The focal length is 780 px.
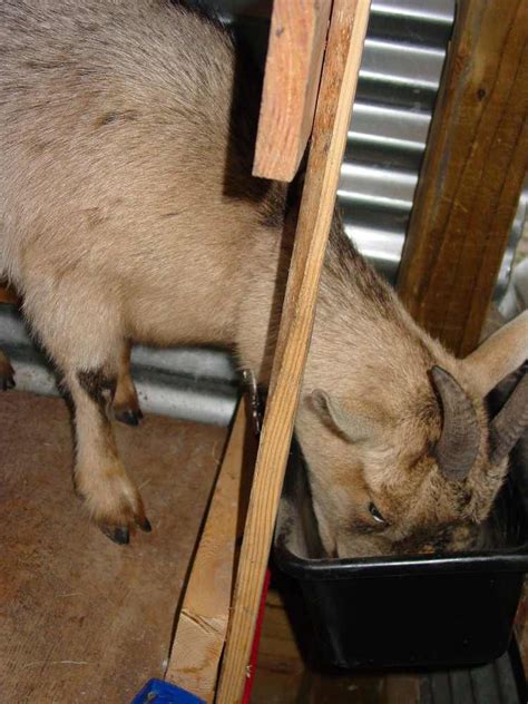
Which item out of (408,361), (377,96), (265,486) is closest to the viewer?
(265,486)

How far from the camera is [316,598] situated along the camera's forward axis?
235 cm

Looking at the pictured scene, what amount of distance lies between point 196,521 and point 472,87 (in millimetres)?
1969

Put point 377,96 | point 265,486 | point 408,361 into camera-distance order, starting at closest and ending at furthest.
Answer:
1. point 265,486
2. point 408,361
3. point 377,96

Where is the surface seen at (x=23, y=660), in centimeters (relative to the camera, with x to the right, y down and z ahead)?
(-79, 101, 257)

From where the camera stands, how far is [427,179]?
313cm

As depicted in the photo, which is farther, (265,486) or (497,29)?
(497,29)

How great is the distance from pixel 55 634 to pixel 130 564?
15.7 inches

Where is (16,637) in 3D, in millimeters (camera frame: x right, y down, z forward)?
(-836, 964, 2633)

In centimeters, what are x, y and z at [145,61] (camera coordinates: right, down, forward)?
(-40, -98, 265)

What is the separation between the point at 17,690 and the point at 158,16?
2.36 m

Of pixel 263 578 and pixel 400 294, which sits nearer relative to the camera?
pixel 263 578

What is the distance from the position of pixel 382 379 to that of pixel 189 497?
1.17 metres

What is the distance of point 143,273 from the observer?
8.94ft

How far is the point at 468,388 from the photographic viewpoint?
257 centimetres

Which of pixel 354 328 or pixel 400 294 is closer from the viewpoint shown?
pixel 354 328

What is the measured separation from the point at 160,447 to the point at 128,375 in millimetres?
413

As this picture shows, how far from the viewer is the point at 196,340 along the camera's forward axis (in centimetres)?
307

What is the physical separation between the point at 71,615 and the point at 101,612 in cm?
10

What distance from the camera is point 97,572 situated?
2906mm

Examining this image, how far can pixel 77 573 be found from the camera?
9.48 feet

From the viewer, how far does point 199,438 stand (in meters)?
3.66

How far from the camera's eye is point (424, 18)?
10.7 ft
